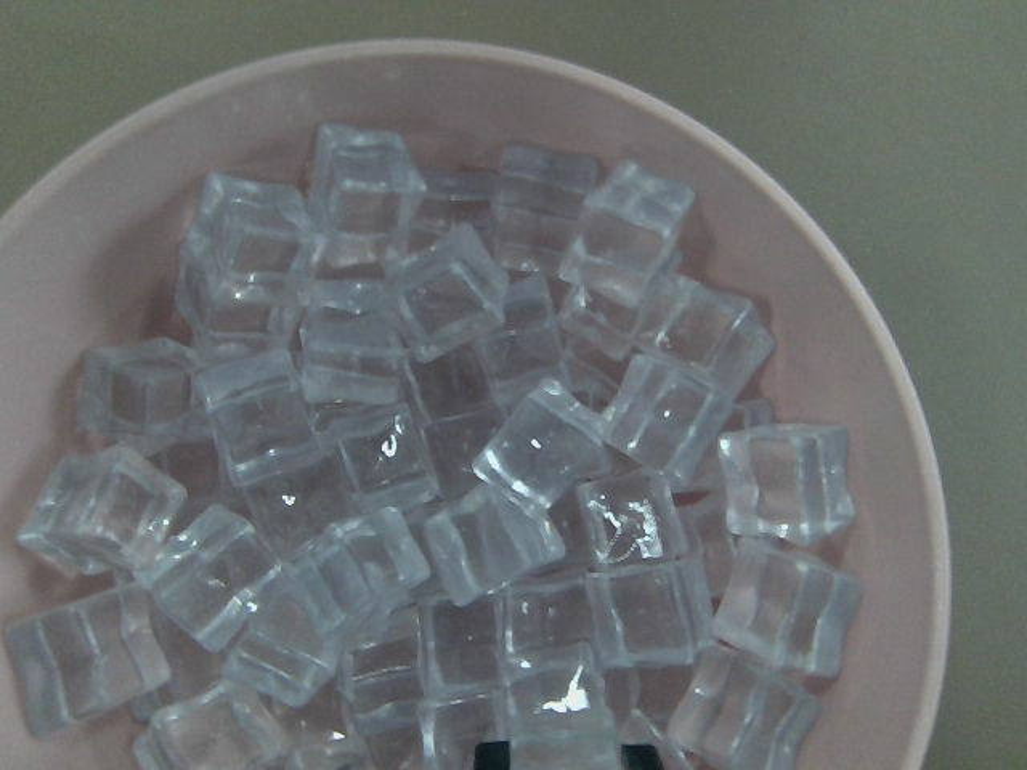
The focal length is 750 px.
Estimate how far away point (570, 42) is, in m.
0.260
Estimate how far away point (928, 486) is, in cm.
14.8
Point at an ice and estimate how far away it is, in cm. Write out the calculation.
Location: (87, 656)
Endpoints: (67, 605), (105, 713)
Apparent span = √((105 - 67)² + (713 - 605)²) = 114 px
True span ≈ 2.4 cm
Distance = focal length × true span / apparent span = 750 × 2.4 / 114 = 15.8 cm
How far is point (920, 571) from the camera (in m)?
0.149
